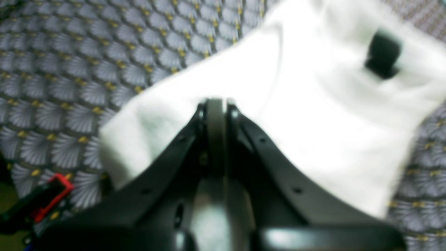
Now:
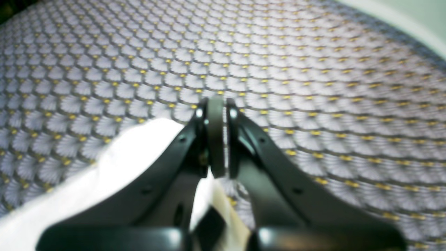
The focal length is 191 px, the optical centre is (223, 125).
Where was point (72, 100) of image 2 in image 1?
out of view
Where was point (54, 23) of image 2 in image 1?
out of view
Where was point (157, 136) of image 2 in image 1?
[284, 21]
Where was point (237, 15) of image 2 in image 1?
out of view
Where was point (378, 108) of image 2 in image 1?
out of view
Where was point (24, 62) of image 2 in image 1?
out of view
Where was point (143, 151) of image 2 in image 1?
[277, 31]
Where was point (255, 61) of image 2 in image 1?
out of view
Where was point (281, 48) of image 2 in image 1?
out of view
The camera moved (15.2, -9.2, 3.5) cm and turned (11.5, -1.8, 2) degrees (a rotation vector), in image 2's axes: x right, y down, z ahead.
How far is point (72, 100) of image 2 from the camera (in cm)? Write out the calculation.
In image 1: out of view, so can't triangulate
Estimated depth ≈ 24.2 cm
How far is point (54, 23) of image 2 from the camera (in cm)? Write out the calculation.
In image 1: out of view, so can't triangulate
Estimated depth ≈ 34.0 cm
